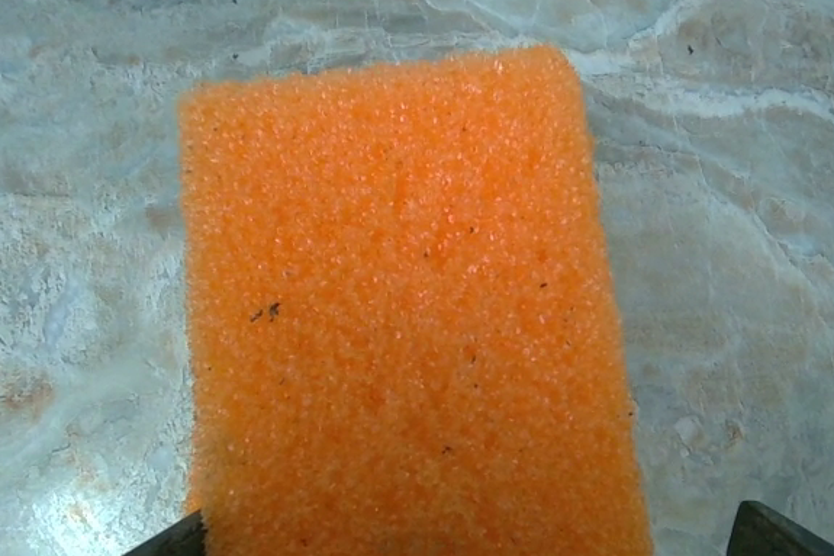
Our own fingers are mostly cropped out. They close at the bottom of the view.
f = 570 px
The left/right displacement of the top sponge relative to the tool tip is 1.2 centimetres left.
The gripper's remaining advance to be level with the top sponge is 0.7 centimetres.
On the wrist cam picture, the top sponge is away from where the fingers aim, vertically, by 3.3 centimetres up.
